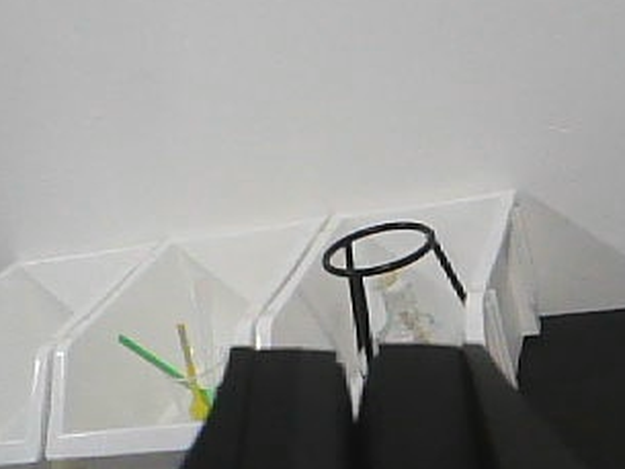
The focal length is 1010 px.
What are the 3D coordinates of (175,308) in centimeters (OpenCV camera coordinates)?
(-11.4, 6.2, 86.6)

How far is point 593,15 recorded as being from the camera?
2.358 feet

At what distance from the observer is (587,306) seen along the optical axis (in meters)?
0.815

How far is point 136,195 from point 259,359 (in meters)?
0.799

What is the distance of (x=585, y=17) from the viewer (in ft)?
2.365

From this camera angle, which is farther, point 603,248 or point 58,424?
point 603,248

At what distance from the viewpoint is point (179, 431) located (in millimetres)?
691

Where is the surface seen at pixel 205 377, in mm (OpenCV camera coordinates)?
(-84, 115, 825)

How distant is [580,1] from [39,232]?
0.527 metres

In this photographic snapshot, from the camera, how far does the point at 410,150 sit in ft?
2.638

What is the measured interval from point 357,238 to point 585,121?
0.637ft

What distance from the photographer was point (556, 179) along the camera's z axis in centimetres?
77.8

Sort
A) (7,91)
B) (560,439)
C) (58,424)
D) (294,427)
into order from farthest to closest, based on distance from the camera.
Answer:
(7,91), (58,424), (560,439), (294,427)

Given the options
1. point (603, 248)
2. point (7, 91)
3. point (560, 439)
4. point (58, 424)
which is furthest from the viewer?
point (7, 91)

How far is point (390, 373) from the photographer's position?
0.376ft

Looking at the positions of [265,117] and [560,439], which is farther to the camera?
[265,117]

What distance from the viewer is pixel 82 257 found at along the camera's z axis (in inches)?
36.80

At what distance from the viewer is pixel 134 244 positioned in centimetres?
92.0

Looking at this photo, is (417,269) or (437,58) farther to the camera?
(437,58)

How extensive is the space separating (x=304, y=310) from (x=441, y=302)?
0.099 meters

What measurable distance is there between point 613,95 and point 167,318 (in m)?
0.401

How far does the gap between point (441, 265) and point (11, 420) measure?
416mm

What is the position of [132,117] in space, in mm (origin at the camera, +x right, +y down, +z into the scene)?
(-153, -100, 866)
